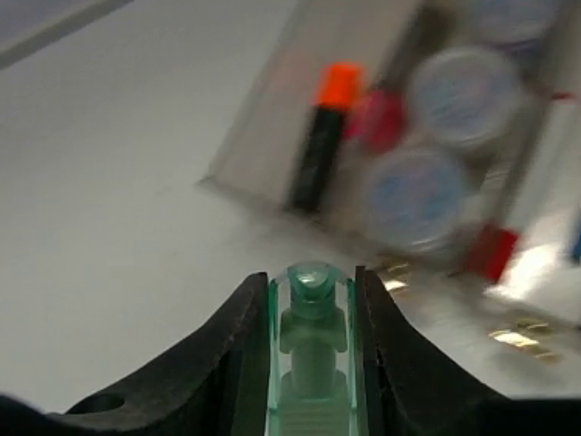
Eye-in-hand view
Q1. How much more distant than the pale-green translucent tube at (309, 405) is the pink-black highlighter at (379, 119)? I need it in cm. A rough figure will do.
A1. around 25 centimeters

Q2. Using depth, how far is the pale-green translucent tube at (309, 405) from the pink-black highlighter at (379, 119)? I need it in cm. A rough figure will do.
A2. around 28 centimeters

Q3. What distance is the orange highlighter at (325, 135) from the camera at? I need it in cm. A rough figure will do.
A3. around 40 centimeters

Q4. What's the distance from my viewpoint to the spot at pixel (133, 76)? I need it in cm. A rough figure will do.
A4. around 50 centimeters

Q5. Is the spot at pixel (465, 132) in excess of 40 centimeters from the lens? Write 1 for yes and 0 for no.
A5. 0

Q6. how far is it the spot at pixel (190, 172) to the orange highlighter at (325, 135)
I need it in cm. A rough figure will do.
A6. around 11 centimeters

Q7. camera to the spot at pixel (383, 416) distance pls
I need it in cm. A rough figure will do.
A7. around 8 centimeters

